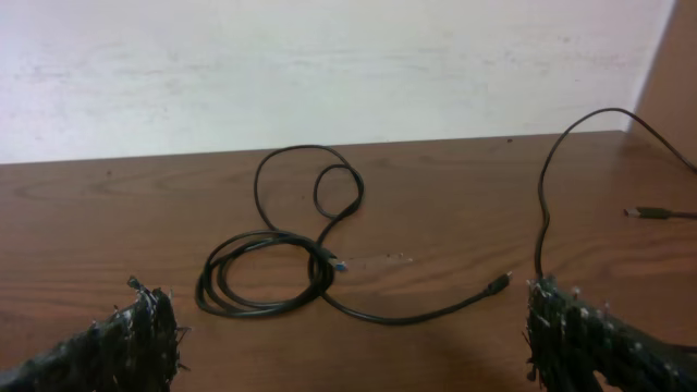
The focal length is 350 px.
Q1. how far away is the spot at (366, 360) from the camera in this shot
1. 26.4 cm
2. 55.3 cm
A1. 1

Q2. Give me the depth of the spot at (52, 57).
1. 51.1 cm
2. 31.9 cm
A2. 1

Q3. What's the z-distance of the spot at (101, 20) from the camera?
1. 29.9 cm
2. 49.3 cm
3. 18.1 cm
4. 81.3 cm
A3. 2

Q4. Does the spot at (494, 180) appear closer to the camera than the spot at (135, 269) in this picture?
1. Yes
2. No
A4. 2

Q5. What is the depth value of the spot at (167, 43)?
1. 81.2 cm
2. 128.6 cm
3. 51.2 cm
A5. 3

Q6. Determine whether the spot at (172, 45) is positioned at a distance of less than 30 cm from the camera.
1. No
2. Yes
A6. 1

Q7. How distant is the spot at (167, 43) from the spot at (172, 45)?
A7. 0.8 cm.

